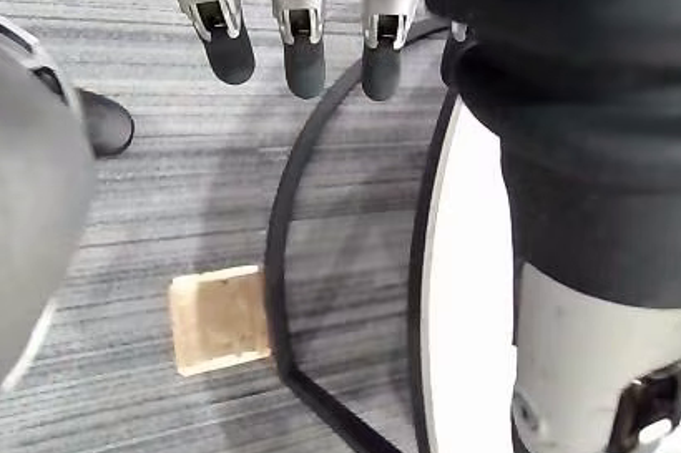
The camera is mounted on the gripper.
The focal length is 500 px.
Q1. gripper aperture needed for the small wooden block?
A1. 10.1 centimeters

